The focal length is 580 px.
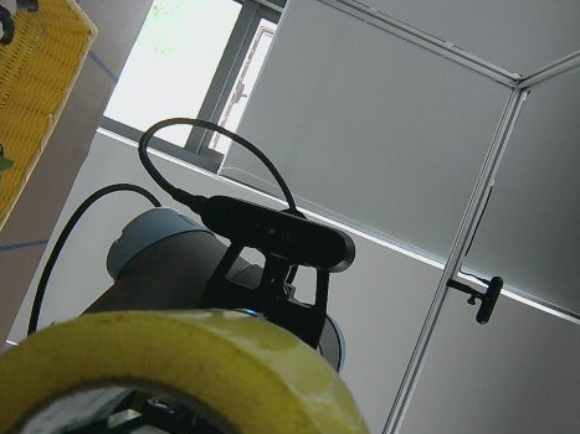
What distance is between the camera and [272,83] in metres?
2.549

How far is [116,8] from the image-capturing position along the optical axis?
1.158 meters

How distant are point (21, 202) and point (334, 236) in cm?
94.6

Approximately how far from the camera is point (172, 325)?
0.147m

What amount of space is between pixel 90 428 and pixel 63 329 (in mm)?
48

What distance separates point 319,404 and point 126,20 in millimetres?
1246

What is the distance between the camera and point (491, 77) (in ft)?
4.624

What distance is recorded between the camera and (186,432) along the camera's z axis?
21.4 centimetres

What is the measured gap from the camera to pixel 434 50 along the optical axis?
140.6 centimetres

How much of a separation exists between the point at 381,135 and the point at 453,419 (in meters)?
1.307

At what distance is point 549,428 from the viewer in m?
2.550

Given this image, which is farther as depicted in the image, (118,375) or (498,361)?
(498,361)

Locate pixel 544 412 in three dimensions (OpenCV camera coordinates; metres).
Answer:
(1.146, 0.883, 2.547)

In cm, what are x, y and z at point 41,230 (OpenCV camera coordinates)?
(-52.8, 2.7, 127.0)

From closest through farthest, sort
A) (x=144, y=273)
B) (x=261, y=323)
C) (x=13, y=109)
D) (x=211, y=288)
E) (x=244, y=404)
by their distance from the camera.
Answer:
(x=244, y=404) < (x=261, y=323) < (x=211, y=288) < (x=144, y=273) < (x=13, y=109)

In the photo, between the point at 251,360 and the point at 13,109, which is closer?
the point at 251,360

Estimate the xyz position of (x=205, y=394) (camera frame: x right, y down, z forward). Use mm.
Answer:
(-20, 43, 141)

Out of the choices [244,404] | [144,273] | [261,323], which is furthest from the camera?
[144,273]

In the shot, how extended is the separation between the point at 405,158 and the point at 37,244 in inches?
66.42

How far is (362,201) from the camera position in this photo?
8.427 feet

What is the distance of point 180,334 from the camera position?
0.146m

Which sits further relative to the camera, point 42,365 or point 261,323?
point 261,323

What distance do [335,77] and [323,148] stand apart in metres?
0.320
